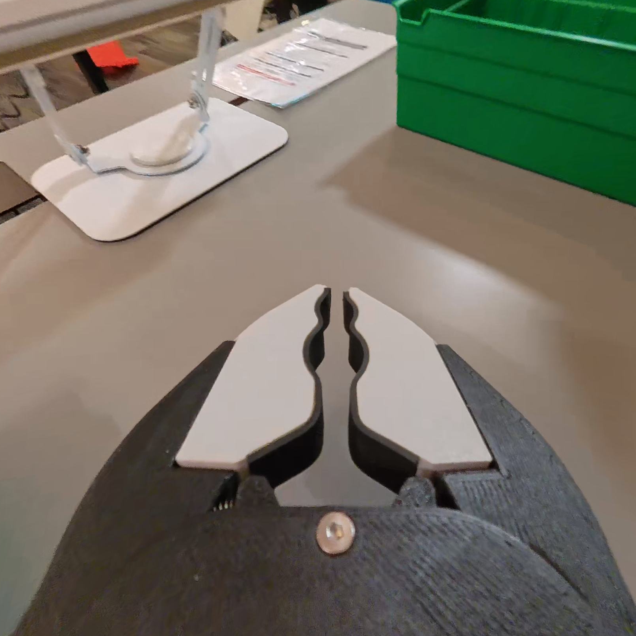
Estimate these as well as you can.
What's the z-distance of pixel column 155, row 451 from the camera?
approx. 7 cm
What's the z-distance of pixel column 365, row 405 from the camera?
approx. 8 cm
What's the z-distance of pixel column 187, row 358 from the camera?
approx. 21 cm
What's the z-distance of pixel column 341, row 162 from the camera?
approx. 33 cm
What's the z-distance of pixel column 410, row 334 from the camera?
approx. 10 cm
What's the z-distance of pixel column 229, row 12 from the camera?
approx. 205 cm
